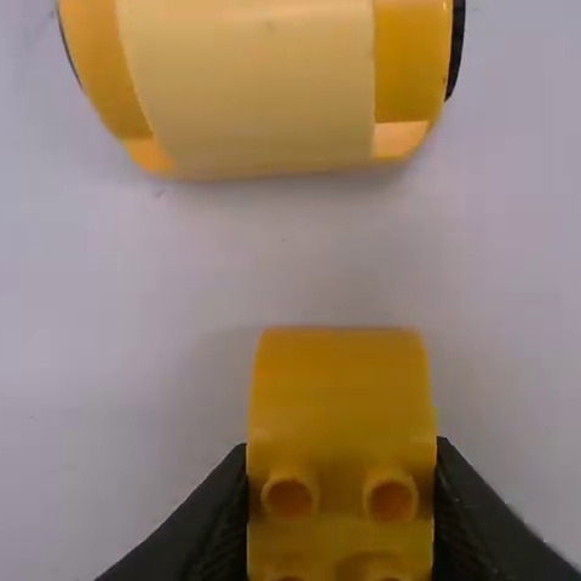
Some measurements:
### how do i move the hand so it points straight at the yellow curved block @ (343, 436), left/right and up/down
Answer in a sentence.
In the plane at right angles to the fingers, the tool must move to align with the yellow curved block @ (343, 436) by 0 millimetres to the left and 18 millimetres up.

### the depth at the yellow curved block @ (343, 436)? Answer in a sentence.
The yellow curved block @ (343, 436) sits 77 millimetres from the camera.

